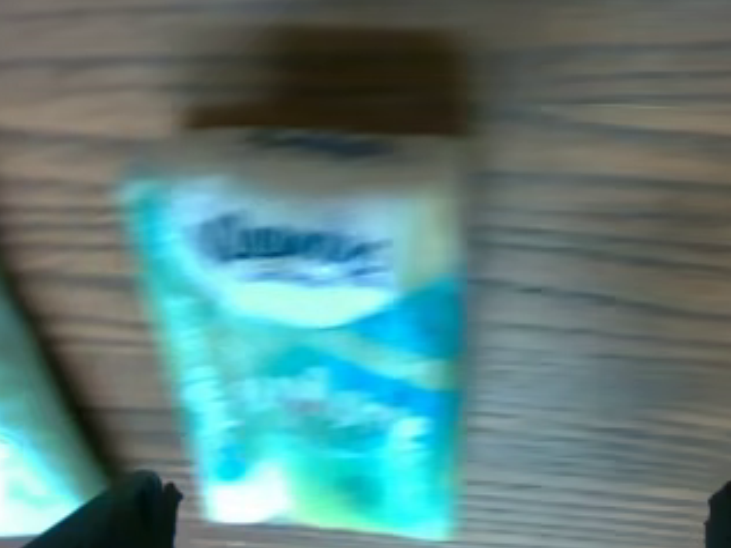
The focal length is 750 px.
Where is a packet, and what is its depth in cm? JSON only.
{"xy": [294, 223], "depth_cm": 11.1}
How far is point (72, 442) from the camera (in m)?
0.16
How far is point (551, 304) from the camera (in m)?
0.15
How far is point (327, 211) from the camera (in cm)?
11.1
